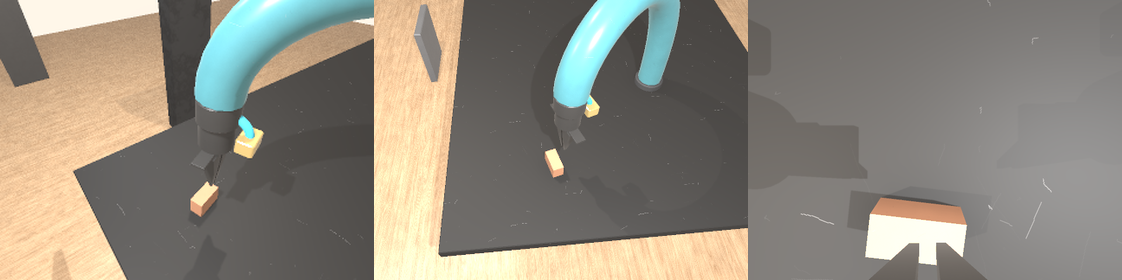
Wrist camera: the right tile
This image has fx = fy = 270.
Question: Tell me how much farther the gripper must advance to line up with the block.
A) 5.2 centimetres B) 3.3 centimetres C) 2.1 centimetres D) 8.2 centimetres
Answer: A

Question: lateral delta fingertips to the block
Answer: 0.9 centimetres left.

